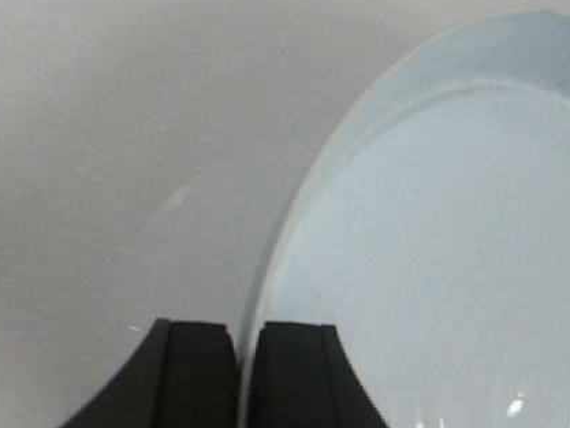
From where the picture was taken, point (317, 309) is about 14 cm away.
Of point (517, 233) and point (316, 353), the shallower in depth is point (316, 353).
Point (252, 401) has a depth from the camera of 10 cm.
Point (252, 401) lies at a distance from point (517, 233) of about 9 cm.
As the crow flies, point (536, 341) to point (317, 309) is 6 cm.
